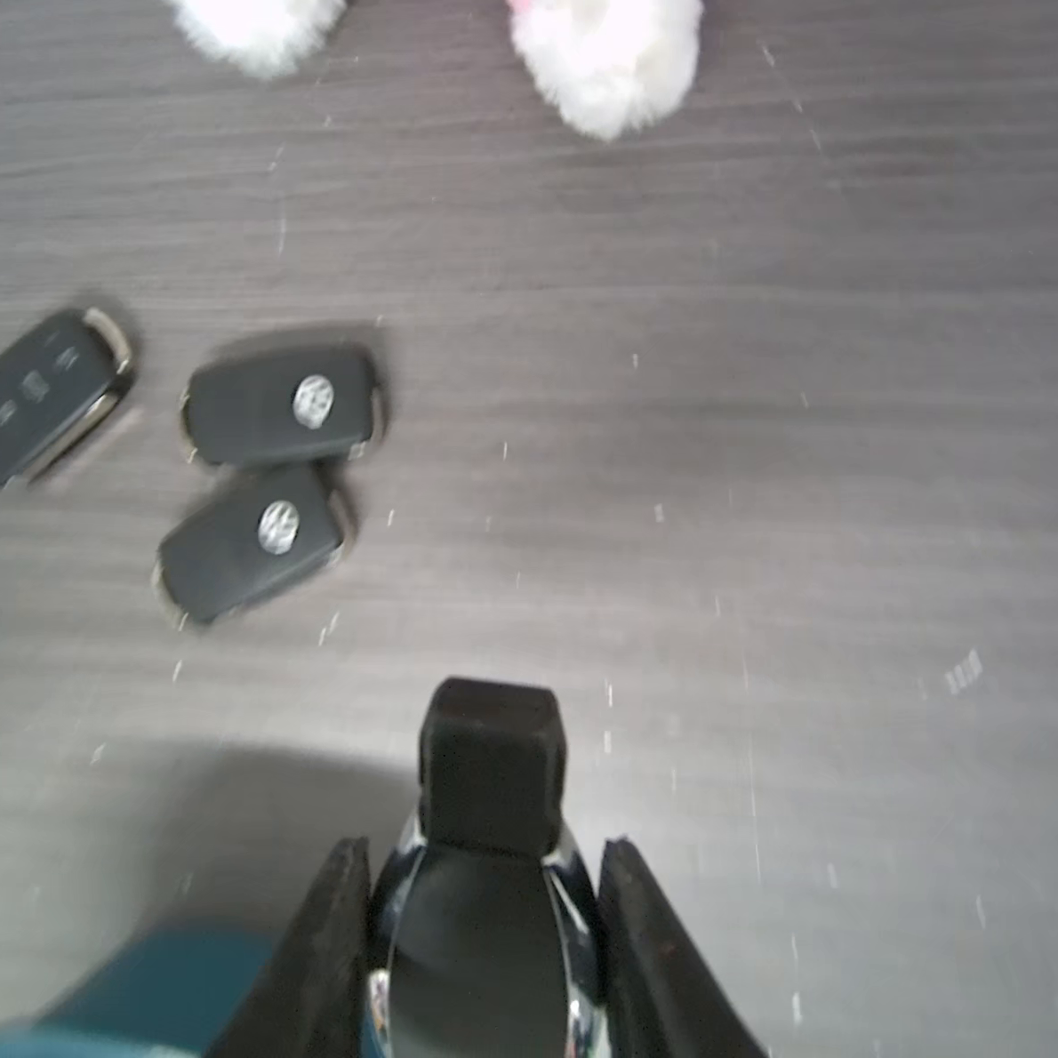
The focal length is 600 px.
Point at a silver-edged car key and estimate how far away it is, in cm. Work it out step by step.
Pixel: (293, 404)
Edge pixels: (180, 418), (381, 397)
Size in pixels = sqrt((381 - 180)^2 + (418 - 397)^2) = 202 px
True size ≈ 7.0 cm
Distance = focal length * true size / size in pixels = 600 * 7.0 / 202 = 20.8 cm
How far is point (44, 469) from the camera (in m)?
0.227
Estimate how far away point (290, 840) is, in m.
0.214
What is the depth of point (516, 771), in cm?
8.2
